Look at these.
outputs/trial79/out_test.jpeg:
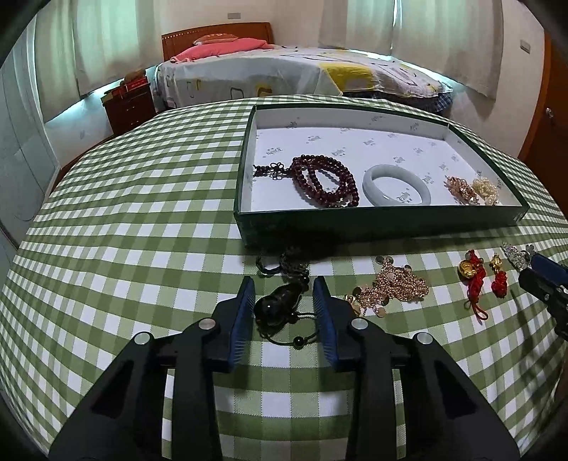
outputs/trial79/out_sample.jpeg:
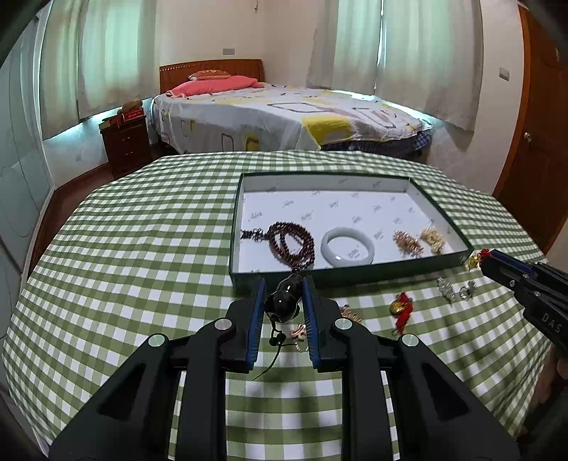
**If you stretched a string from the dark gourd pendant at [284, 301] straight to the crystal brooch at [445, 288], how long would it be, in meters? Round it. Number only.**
0.24

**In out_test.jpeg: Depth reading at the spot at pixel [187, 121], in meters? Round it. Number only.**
0.33

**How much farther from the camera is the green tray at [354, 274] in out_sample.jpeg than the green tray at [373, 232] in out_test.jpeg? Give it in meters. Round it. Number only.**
0.07

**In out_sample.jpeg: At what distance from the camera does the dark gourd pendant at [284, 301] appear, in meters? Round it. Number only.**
0.11

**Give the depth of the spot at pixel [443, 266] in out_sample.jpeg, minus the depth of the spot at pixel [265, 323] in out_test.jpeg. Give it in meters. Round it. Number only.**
0.13

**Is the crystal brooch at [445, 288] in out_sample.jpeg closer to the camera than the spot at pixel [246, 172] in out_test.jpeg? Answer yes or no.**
no

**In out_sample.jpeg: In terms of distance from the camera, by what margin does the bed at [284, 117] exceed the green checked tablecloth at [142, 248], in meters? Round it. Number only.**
0.35

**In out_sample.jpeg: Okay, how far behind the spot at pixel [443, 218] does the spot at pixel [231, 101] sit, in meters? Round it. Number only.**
0.59

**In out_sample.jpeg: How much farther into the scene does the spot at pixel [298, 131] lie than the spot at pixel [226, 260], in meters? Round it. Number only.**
0.33

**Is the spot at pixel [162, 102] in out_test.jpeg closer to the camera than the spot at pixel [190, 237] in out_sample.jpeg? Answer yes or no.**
no

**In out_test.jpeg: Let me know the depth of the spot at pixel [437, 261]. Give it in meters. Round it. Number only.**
0.14

